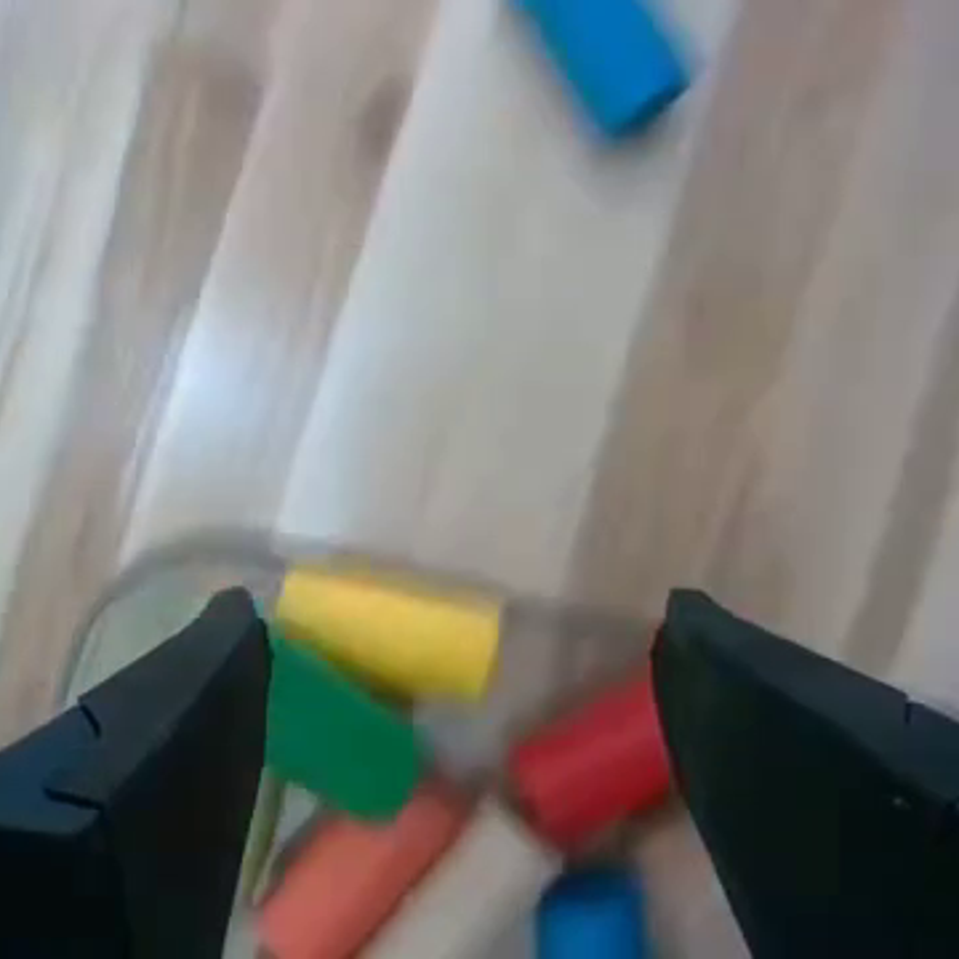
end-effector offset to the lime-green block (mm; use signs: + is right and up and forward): -19, -86, 93
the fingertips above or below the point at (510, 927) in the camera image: above
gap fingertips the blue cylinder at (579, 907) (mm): 170
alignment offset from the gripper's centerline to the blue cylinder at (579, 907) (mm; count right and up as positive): 46, -137
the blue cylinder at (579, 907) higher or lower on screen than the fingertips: lower
